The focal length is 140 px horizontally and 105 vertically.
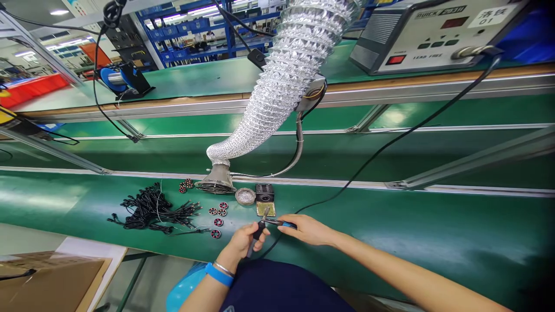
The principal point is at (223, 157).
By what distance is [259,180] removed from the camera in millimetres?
638

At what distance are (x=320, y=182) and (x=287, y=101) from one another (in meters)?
0.590

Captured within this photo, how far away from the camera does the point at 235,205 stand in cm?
60.9

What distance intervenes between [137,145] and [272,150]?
1053mm

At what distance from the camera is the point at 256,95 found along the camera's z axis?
9.20 inches

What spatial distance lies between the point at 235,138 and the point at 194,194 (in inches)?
18.94

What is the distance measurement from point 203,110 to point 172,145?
0.862m

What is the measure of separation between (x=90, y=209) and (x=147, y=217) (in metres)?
0.372

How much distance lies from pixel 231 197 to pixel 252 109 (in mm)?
525

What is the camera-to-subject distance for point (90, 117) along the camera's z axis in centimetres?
51.7

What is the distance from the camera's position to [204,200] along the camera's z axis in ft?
2.124

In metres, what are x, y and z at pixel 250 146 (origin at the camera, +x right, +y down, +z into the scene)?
(0.071, -0.039, 0.359)

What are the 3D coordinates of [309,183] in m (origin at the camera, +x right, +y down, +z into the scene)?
(0.380, 0.146, 0.610)

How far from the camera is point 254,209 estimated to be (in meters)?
0.588

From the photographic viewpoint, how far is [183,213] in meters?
0.589

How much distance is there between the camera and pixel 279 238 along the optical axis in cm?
51.8

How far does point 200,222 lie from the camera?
1.904 feet

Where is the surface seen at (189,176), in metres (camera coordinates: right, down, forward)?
(-0.191, 0.137, 0.786)
